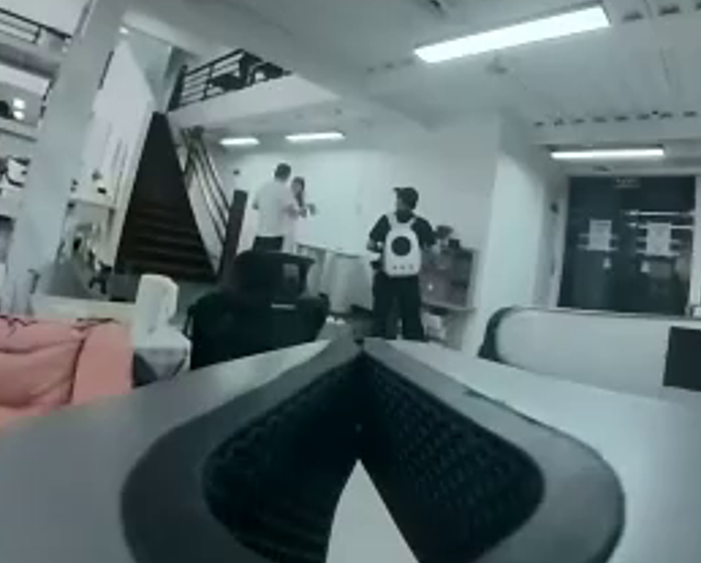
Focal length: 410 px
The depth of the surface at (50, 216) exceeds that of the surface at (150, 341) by 0.49 metres.
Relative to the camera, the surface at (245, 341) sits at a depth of 1.31 metres.
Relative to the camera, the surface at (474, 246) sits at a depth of 4.15 metres.
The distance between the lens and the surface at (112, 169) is 4.41 metres.
